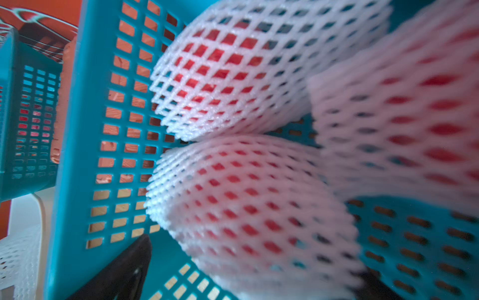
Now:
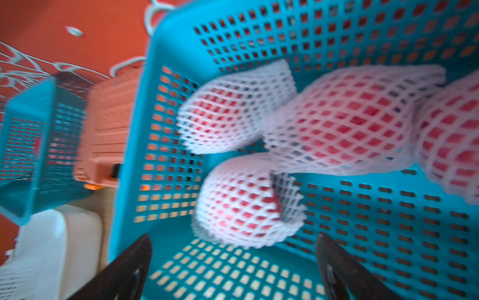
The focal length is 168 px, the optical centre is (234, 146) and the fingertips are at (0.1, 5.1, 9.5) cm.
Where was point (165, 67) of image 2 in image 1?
out of view
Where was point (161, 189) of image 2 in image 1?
[131, 195]
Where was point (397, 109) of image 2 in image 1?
out of view
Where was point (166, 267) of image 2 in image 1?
out of view
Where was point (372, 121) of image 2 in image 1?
out of view
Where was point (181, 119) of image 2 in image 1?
[156, 79]
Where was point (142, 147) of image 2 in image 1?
[92, 130]
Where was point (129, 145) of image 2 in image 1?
[67, 126]
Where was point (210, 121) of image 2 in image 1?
[203, 80]
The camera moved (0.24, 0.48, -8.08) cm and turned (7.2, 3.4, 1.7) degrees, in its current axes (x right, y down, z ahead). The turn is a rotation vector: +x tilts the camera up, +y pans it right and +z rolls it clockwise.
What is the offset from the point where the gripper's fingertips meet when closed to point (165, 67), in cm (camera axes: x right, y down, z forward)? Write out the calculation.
In image 1: out of view, so can't triangulate
Depth by eye: about 20.0 cm
Right of the camera: about -8.3 cm
Down from the camera: about -8.8 cm
From the fingertips = (right, down, depth) - fingertips = (-8.3, -8.8, 20.0) - (0.1, 5.1, 9.5) = (-8.4, -13.9, 10.5) cm
Would closing now pinch that exact spot? no
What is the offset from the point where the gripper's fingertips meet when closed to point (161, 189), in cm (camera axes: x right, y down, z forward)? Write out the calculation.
In image 1: (131, 195)
Lens distortion: small
Without the rotation = (131, 195) rotated by (-7.2, -3.4, -1.7) degrees = (113, 225)
Disparity in x = 113 - 161 = -48 px
Pixels from centre = 113 - 234 = -121 px
Depth = (focal length * move right - pixels from centre * move ahead) / disparity = (168 * 0.24 - (-121) * (-8.08)) / (-48) = (40.32 - 977.68) / (-48) = -937.36 / (-48) = 19.5 cm
Right of the camera: about -8.5 cm
Down from the camera: about 4.6 cm
From the fingertips = (right, down, depth) - fingertips = (-8.5, 4.6, 19.5) - (0.1, 5.1, 9.5) = (-8.6, -0.5, 10.0) cm
Would closing now pinch that exact spot? no
